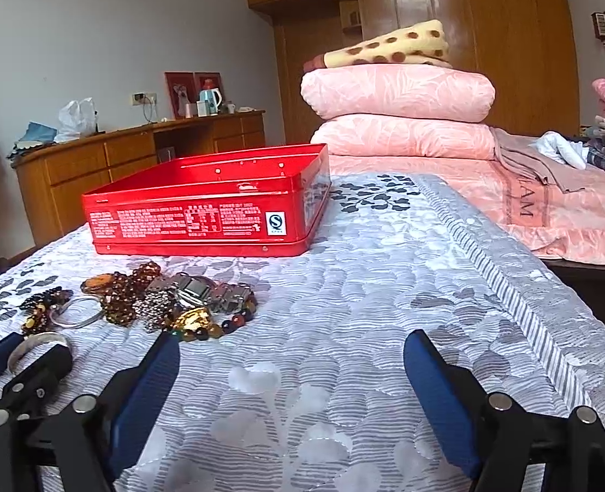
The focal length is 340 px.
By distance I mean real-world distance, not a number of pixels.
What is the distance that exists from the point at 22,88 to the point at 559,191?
252.5cm

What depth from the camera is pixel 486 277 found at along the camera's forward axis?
0.702ft

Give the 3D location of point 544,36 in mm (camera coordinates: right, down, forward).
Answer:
(2424, -2060, 2187)

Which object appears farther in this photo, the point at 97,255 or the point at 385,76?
the point at 385,76

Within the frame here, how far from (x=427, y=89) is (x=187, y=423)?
105.3cm

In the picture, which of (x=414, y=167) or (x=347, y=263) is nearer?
(x=347, y=263)

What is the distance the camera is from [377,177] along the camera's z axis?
0.531 meters

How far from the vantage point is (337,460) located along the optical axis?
4.02 inches

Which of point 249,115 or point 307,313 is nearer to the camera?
point 307,313

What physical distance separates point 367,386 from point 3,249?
6.917ft

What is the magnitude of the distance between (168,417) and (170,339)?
5.0cm

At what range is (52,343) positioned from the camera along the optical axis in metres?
0.174

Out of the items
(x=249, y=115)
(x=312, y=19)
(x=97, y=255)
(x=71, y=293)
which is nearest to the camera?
(x=71, y=293)

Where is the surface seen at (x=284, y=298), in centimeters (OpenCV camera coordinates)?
(-1.2, 3.4, 21.8)

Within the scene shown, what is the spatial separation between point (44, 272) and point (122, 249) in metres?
0.100

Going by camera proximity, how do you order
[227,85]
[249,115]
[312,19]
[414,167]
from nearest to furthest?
[414,167]
[249,115]
[227,85]
[312,19]

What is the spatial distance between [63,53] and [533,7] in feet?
13.364

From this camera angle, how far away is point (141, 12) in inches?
78.94

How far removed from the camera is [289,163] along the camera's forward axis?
0.475 m

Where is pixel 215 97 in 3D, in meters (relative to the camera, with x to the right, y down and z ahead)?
(-0.684, -1.187, 2.432)

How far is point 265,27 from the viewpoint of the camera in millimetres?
3688

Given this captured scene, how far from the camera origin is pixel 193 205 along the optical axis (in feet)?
0.912

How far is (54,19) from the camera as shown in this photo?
1350 millimetres
